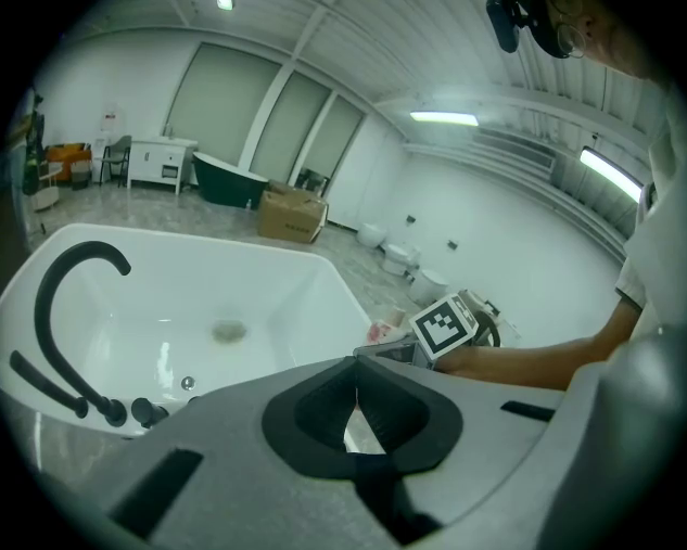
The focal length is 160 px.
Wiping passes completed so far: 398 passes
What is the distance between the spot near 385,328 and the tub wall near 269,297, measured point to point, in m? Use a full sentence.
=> A string stretched from the spot near 385,328 to the tub wall near 269,297 would measure 0.8 metres.
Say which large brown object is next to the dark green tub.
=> A cardboard box
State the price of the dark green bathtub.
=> The photo can't show what the bathtub costs.
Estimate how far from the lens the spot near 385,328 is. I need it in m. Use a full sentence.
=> The range from the camera to the spot near 385,328 is 0.3 metres.
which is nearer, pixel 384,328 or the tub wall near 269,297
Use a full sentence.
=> Between pixel 384,328 and the tub wall near 269,297, the one closer to the camera is pixel 384,328.
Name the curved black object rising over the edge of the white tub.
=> A faucet
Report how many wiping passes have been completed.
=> 398 passes
